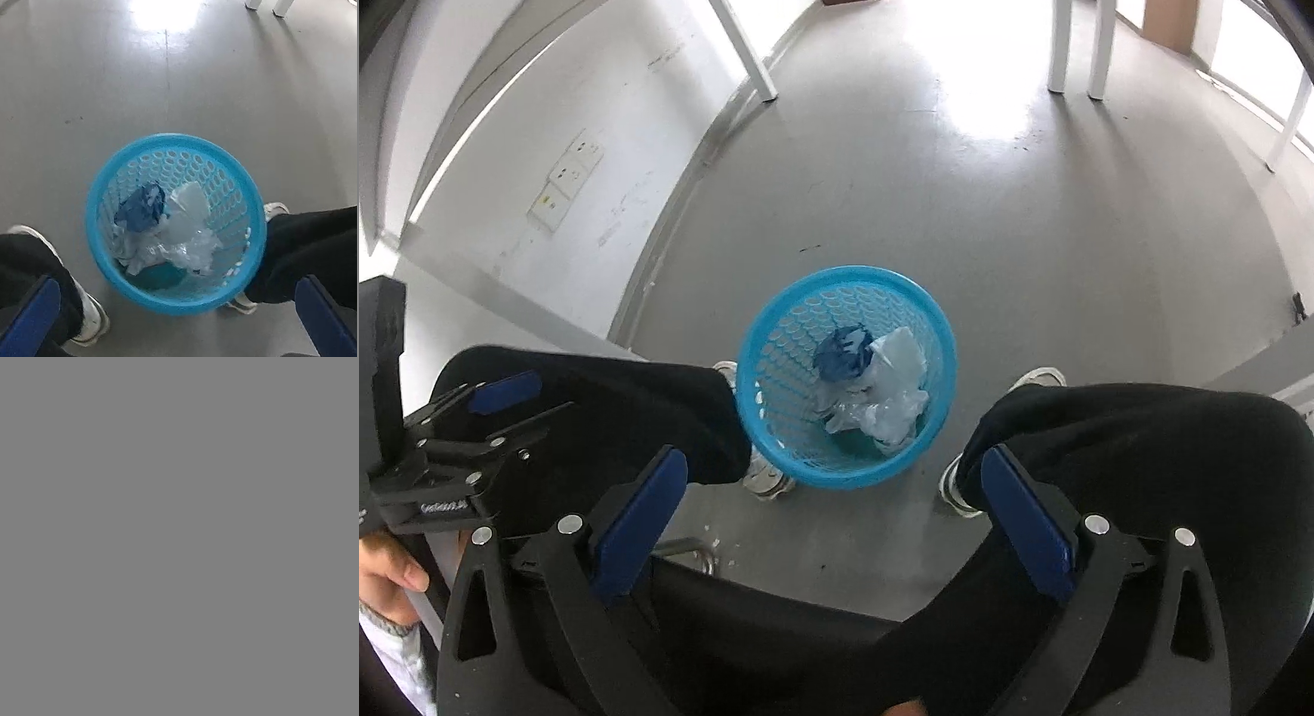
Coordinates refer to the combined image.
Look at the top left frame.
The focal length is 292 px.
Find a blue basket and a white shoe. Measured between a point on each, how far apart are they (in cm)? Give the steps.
Blue basket: at (175, 151), depth ≈ 47.3 cm
White shoe: at (90, 313), depth ≈ 48.2 cm
Gap in the image plane ≈ 32.2 cm
Depth gap = 48.2 - 47.3 = 0.9 cm
Total distance = √(gap in the image plane² + depth gap²) = √(32.2² + 0.9²) = 32.2 cm
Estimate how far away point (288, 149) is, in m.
0.82
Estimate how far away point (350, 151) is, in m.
0.90
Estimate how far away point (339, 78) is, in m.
1.06
